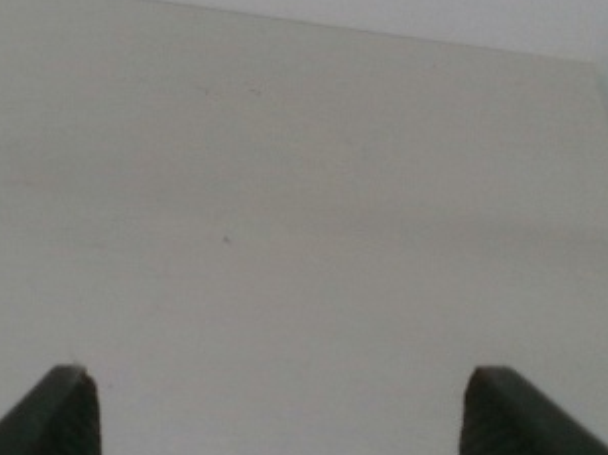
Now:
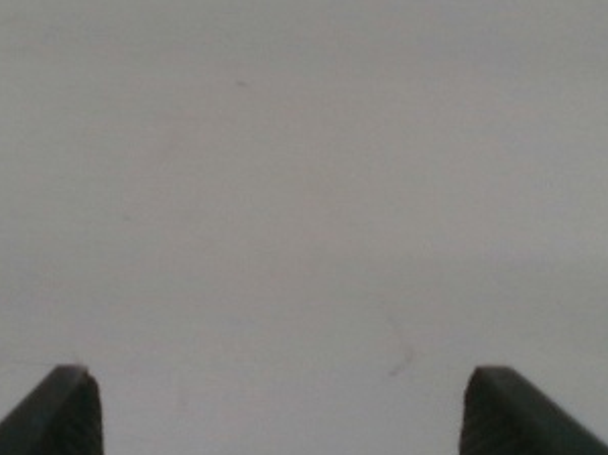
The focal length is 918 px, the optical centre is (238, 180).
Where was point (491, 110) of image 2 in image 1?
[452, 294]
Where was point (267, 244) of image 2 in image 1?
[233, 431]
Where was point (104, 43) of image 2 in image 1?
[100, 181]
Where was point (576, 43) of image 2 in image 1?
[538, 223]
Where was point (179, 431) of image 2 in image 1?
out of view
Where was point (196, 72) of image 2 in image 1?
[183, 223]
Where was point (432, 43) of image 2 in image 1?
[405, 210]
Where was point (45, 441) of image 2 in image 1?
on the gripper
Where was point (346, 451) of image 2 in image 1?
out of view
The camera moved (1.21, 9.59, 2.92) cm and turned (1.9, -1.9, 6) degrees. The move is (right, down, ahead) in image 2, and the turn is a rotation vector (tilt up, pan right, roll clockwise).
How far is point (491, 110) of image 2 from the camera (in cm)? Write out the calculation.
In image 1: (452, 294)
Lens distortion: small
With the camera's turn undone = (452, 294) rotated by (-1.9, 1.9, -6) degrees = (498, 301)
Shift in y = 301 - 110 = 191 px
Pixels from centre = 301 - 180 = 121 px
Depth = (focal length · move down - pixels from centre · move ahead) / shift = (918 · 9.59 - 121 · 2.92) / 191 = (8803.62 - 353.32) / 191 = 8450.3 / 191 = 44.2 cm
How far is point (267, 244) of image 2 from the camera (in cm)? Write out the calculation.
In image 1: (233, 431)
Lens distortion: small
With the camera's turn undone = (233, 431) rotated by (-1.9, 1.9, -6) degrees = (292, 462)
Shift in y = 462 - 244 = 218 px
Pixels from centre = 462 - 180 = 282 px
Depth = (focal length · move down - pixels from centre · move ahead) / shift = (918 · 9.59 - 282 · 2.92) / 218 = (8803.62 - 823.44) / 218 = 7980.18 / 218 = 36.6 cm
